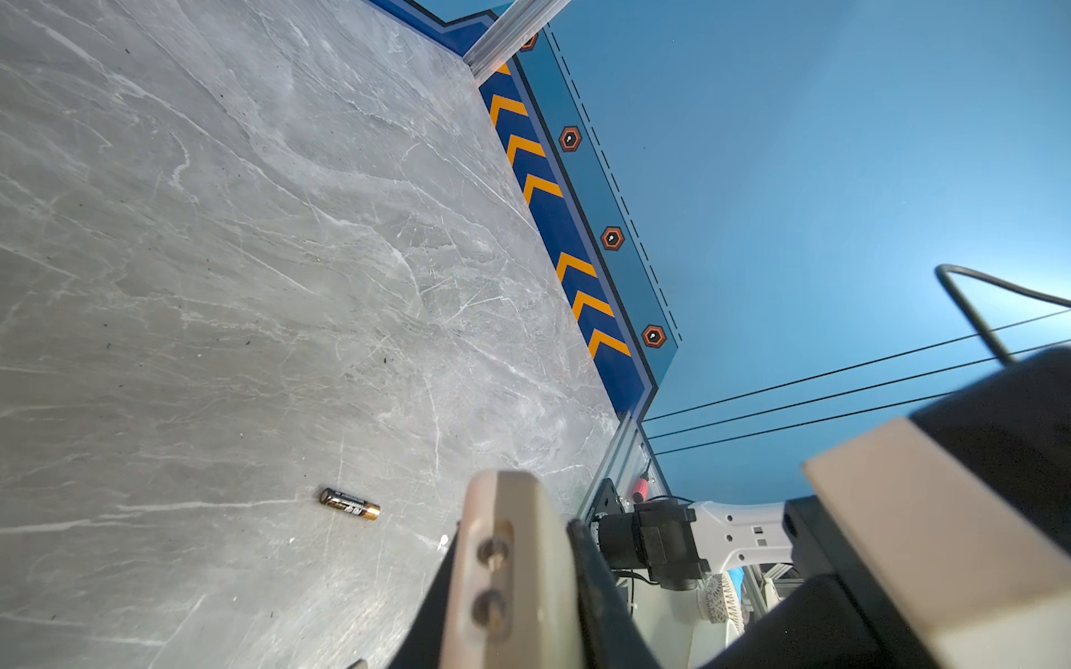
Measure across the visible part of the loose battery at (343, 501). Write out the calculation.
Physical size ≈ 4.6 cm
Edge pixels: (319, 493), (379, 514)
Size in pixels = sqrt((379 - 319)^2 + (514 - 493)^2) = 64 px
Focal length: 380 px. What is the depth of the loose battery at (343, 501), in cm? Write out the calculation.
Distance = focal length * physical size / size in pixels = 380 * 4.6 / 64 = 27.3 cm
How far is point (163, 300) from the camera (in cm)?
22.7
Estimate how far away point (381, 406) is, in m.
0.322
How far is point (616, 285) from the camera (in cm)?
75.0
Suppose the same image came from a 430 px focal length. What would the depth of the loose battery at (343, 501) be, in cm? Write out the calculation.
Distance = focal length * physical size / size in pixels = 430 * 4.6 / 64 = 30.9 cm
